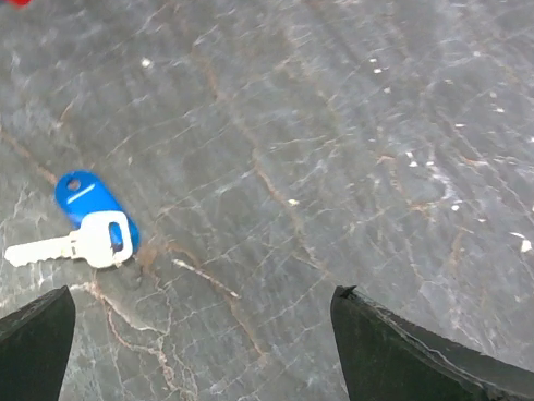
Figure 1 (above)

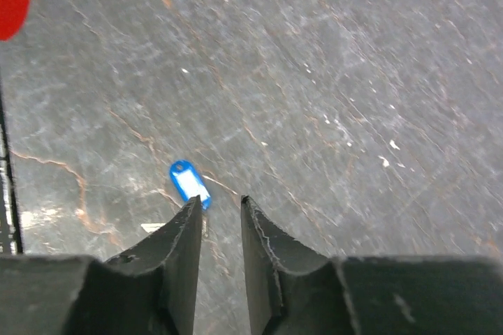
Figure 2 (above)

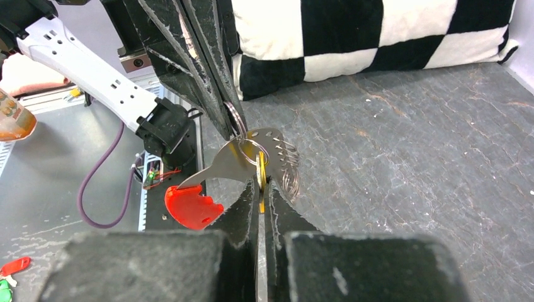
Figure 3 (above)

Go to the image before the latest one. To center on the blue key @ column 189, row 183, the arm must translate left.
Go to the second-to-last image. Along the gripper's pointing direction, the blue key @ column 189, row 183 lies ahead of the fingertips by 7.1 cm.
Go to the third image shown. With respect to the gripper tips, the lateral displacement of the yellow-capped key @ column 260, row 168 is 0.1 cm left.
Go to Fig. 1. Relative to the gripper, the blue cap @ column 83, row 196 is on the left.
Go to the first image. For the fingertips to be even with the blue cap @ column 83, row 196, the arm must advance 7.0 cm.
